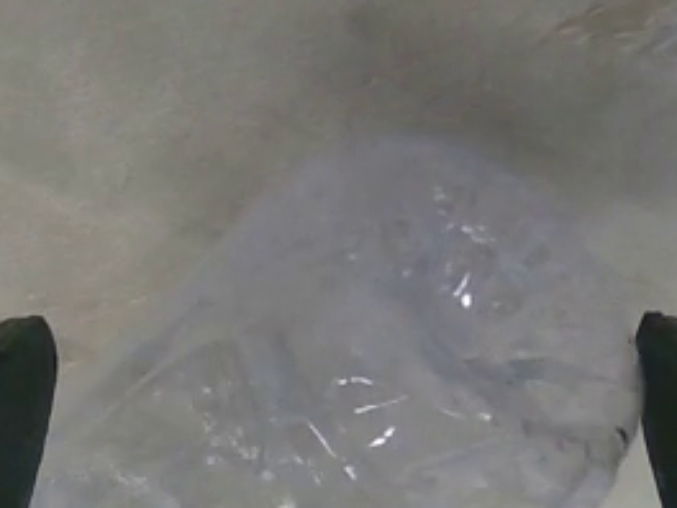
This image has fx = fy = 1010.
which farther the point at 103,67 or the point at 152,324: point at 152,324
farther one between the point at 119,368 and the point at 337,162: point at 119,368
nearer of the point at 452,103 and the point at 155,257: point at 452,103
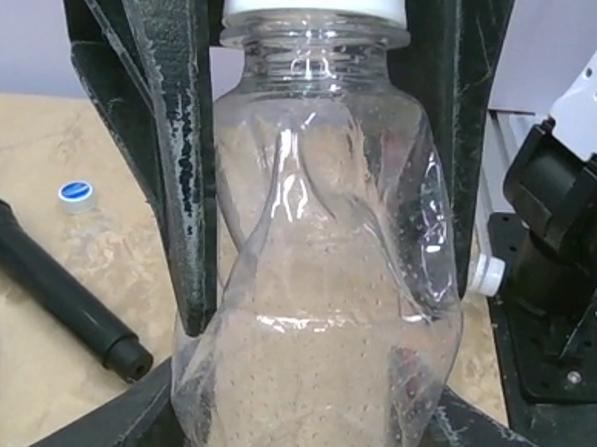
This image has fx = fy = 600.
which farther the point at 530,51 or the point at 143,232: point at 530,51
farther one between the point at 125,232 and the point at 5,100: point at 5,100
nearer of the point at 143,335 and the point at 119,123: point at 119,123
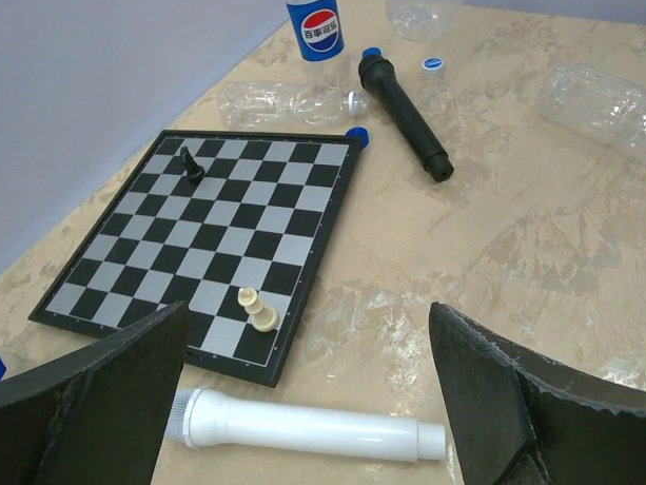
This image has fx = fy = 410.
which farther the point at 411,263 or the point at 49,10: point at 49,10
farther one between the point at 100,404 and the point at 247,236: point at 247,236
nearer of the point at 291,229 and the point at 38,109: point at 291,229
